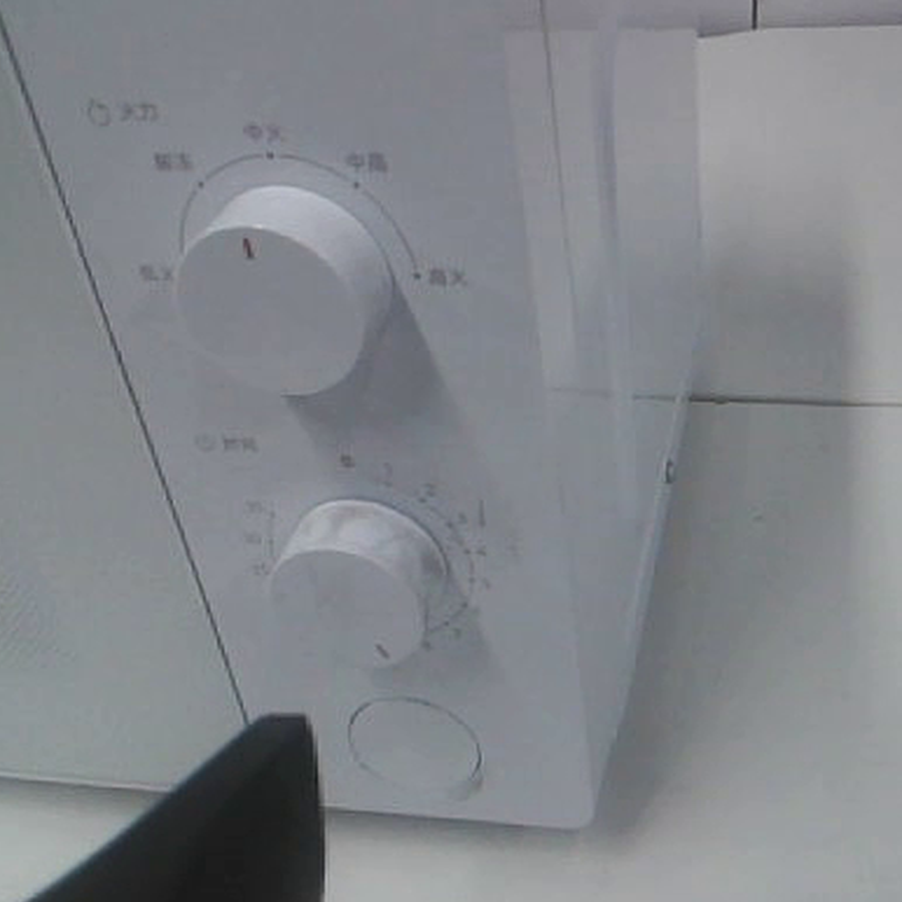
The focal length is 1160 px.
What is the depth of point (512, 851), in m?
0.327
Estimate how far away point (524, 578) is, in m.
0.269
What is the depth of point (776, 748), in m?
0.351
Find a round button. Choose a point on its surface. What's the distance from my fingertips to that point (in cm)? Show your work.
Where the fingertips would meet: at (619, 779), depth ≈ 12.0 cm
Round button: at (412, 746), depth ≈ 30.5 cm
Forward = object depth − fingertip depth = 30.5 − 12.0 = 18.5 cm
Right of the fingertips ≈ -5.4 cm
Down from the fingertips ≈ 3.9 cm
Total distance = √(forward² + right² + down²) = √(18.5² + (-5.4)² + 3.9²) = 19.7 cm
